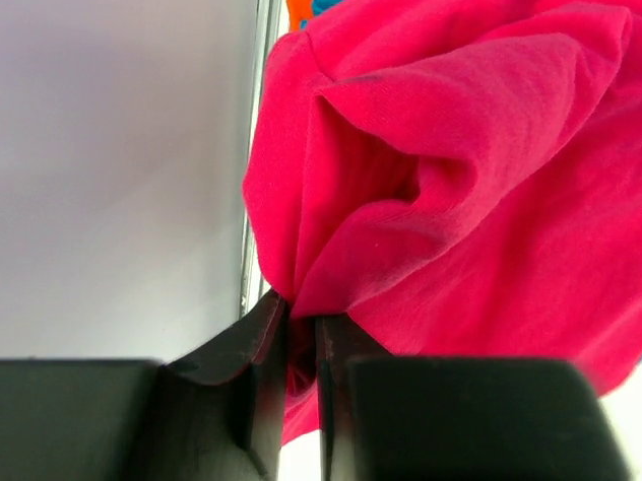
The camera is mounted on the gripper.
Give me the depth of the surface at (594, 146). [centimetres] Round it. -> The camera is 18 cm from the surface at (594, 146).
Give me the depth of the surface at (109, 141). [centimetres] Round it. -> The camera is 24 cm from the surface at (109, 141).
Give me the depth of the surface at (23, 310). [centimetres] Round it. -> The camera is 21 cm from the surface at (23, 310).
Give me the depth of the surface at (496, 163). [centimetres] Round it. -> The camera is 12 cm from the surface at (496, 163).
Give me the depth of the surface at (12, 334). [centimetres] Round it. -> The camera is 21 cm from the surface at (12, 334).
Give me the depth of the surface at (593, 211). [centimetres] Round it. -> The camera is 19 cm from the surface at (593, 211).
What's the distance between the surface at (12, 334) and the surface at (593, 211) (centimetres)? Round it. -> Roughly 30 cm in a straight line.
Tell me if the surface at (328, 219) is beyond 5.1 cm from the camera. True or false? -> true
